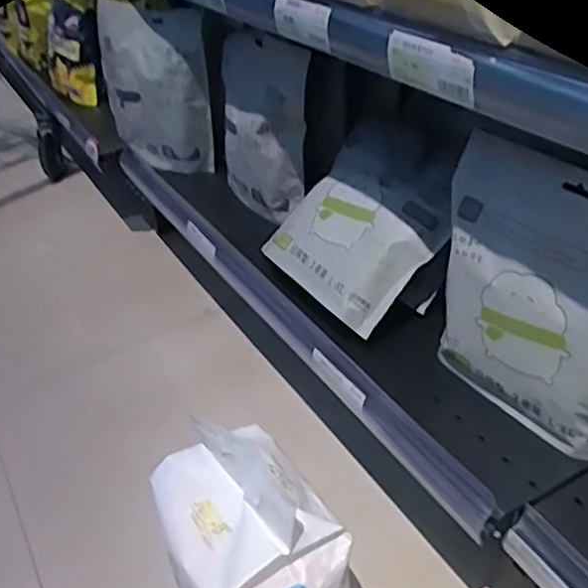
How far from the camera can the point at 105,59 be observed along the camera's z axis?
1118 mm

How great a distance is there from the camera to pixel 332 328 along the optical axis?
707 mm

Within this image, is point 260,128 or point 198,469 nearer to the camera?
point 198,469

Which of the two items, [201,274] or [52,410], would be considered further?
[201,274]

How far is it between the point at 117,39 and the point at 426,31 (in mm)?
704

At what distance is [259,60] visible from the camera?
0.86 meters

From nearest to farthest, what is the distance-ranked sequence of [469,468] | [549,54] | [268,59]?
[549,54], [469,468], [268,59]

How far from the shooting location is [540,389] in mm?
578

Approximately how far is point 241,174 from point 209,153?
0.16 m

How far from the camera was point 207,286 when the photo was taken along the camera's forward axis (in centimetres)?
106.4

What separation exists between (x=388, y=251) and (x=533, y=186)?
179 mm

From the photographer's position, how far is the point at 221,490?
1.895 feet

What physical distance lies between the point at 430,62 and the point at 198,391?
0.61 metres

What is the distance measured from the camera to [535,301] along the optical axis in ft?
1.82

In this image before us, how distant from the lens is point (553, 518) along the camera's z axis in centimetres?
53.1

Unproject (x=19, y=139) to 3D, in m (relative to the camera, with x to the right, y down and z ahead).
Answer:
(-0.781, -0.439, 1.904)

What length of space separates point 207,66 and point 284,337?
453 mm

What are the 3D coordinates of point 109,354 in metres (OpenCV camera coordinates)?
(-0.256, 0.083, 0.926)

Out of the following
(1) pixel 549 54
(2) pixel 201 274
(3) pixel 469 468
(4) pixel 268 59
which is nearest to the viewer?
(1) pixel 549 54

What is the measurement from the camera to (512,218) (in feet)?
1.88

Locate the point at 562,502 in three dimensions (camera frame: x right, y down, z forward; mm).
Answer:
(216, 168, 546)

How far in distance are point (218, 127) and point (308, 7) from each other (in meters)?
0.40
